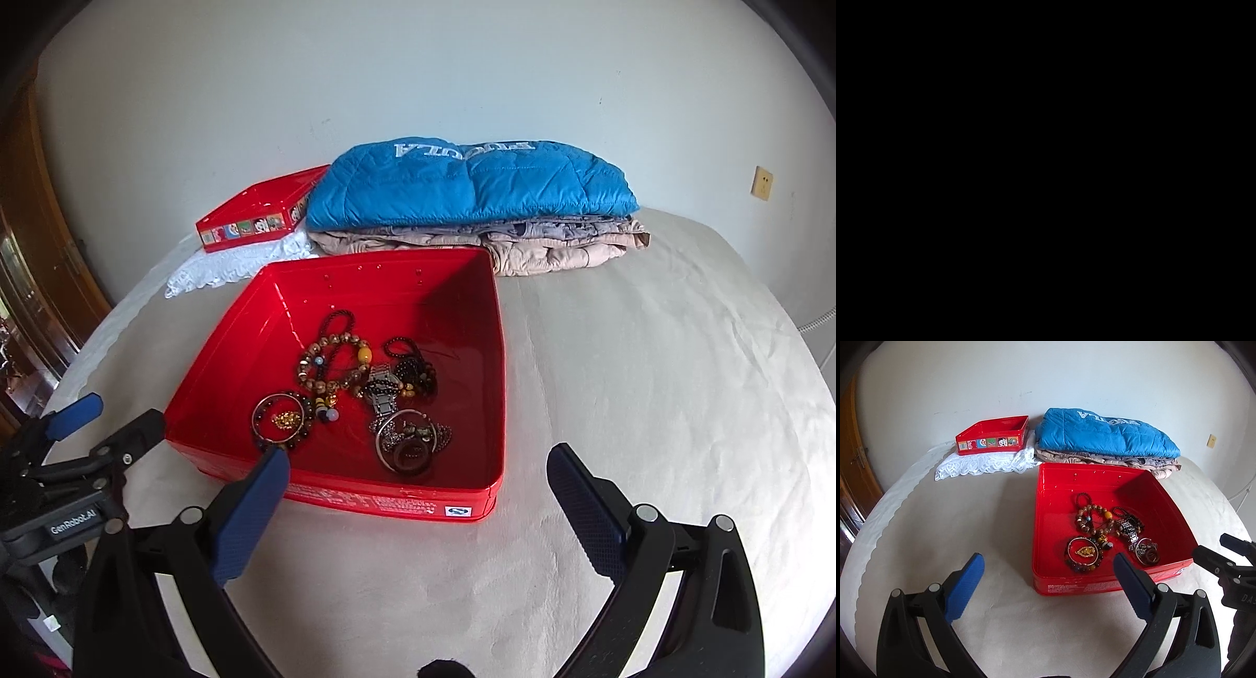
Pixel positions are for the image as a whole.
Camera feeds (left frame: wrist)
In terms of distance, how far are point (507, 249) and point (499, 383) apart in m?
0.232

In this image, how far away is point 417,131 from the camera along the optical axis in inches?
21.34

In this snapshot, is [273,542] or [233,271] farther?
[233,271]

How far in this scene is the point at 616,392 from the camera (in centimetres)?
24.2

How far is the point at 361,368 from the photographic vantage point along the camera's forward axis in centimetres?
28.5

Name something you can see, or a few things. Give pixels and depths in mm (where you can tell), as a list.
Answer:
- folded blue jacket (469,180): 375 mm
- red tray (499,375): 196 mm
- smaller red tin (250,216): 467 mm
- gold pendant (281,417): 263 mm
- wooden bead bracelet (335,360)
- metal watch (384,396): 254 mm

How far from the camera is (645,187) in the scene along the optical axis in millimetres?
518

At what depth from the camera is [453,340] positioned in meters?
0.309

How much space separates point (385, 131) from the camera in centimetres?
54.8

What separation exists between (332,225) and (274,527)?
0.390 m

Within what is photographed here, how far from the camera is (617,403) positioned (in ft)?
0.769

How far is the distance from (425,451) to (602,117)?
706 millimetres

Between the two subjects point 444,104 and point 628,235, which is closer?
point 628,235

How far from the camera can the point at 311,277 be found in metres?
0.341

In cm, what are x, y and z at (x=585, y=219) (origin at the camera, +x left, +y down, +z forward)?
(-23.0, -18.6, 36.9)

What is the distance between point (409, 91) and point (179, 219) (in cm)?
77.5

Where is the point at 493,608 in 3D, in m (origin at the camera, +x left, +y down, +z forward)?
(-0.047, 0.155, 0.148)

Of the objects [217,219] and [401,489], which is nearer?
[401,489]
